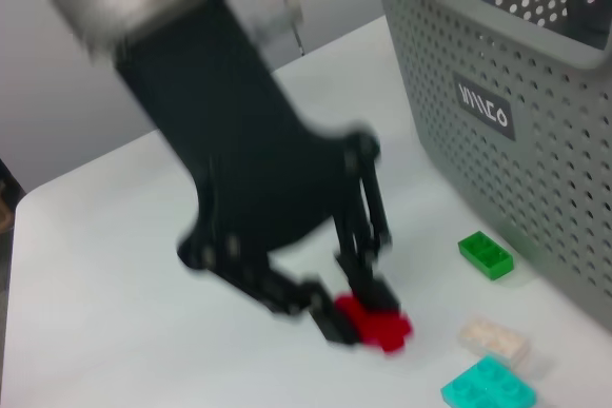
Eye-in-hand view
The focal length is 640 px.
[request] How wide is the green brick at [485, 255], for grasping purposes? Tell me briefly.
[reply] Around 0.7 inches, I'd say.
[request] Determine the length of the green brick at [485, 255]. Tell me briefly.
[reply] Approximately 1.3 inches.
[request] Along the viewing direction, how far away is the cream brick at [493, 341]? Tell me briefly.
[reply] Roughly 13.0 inches from the viewpoint.
